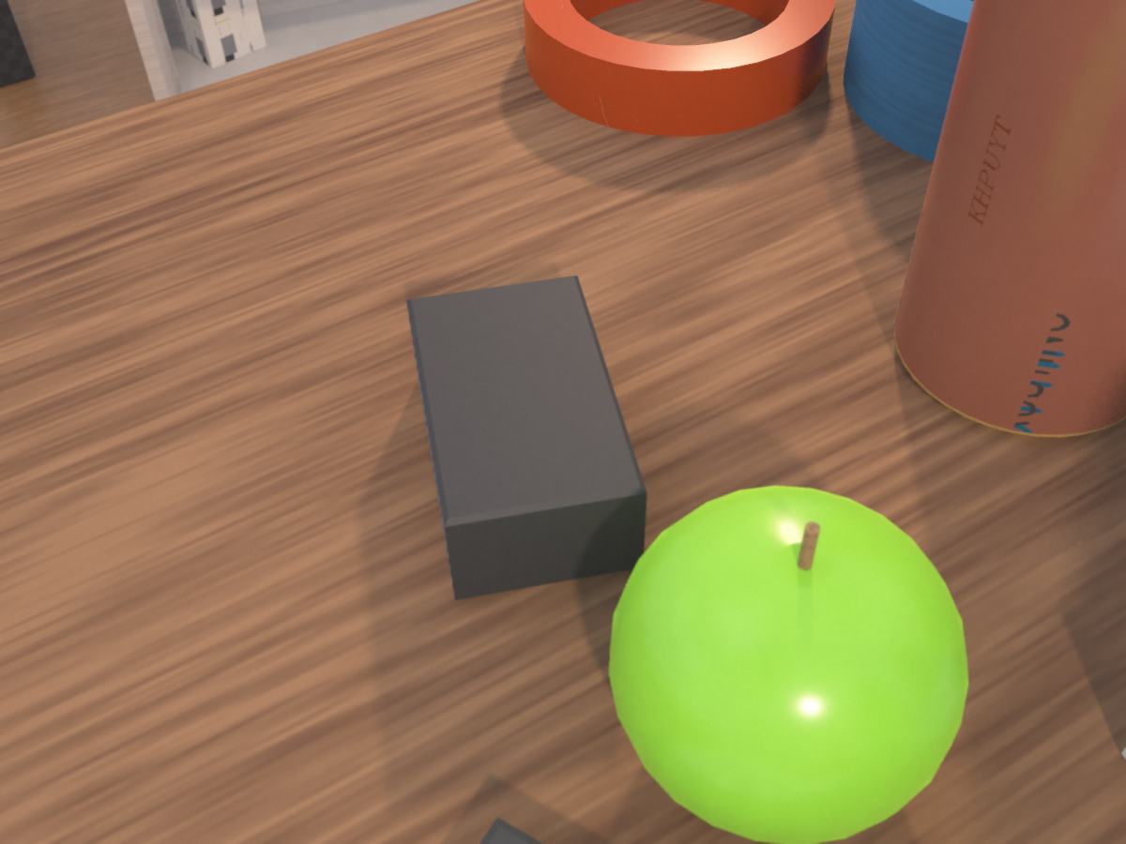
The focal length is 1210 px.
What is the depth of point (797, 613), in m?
0.20
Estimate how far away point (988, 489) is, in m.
0.29
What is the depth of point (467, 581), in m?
0.27
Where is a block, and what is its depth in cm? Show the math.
Location: (525, 438)
Edge pixels: (429, 450), (622, 418)
Size in the image = √((622 − 429)² + (450 − 418)²) = 196 px
Physical size ≈ 4.3 cm
Distance from the camera = focal length × physical size / size in the image = 1210 × 4.3 / 196 = 26.5 cm
